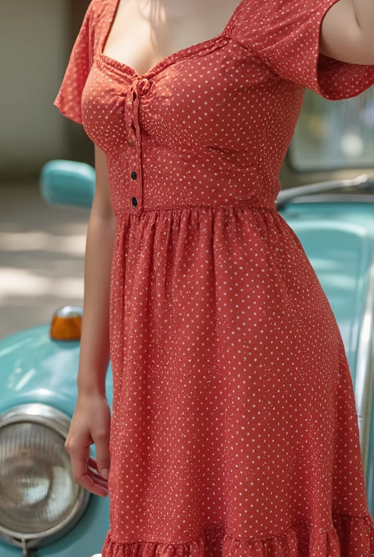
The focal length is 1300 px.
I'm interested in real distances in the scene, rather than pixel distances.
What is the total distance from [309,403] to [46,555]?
84cm

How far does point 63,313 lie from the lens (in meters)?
3.20

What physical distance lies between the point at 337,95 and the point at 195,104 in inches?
9.1

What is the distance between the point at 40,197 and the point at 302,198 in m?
11.7

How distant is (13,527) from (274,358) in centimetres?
90

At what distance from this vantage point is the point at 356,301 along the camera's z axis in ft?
10.2

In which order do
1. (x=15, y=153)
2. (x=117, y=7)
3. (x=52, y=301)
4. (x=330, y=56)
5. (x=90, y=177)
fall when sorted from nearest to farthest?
(x=330, y=56), (x=117, y=7), (x=90, y=177), (x=52, y=301), (x=15, y=153)

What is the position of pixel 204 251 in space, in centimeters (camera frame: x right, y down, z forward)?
(3, -5, 217)

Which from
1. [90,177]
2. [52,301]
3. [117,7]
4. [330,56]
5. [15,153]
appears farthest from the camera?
[15,153]

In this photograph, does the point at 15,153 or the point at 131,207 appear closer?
the point at 131,207

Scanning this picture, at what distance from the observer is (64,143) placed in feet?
61.5

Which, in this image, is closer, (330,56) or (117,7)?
(330,56)

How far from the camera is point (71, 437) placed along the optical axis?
2498 mm

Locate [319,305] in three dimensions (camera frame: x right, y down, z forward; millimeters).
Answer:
(230, 46, 2252)

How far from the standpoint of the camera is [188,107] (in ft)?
6.94

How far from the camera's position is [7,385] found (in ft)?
9.79

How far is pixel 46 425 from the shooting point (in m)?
2.79

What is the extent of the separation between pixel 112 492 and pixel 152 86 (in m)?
0.69

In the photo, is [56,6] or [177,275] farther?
[56,6]

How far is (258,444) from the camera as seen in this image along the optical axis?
2.14 meters

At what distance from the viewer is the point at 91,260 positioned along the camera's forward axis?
2.47 meters

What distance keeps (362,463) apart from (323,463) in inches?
11.3

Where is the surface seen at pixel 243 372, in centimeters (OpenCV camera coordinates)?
(9, 15, 213)
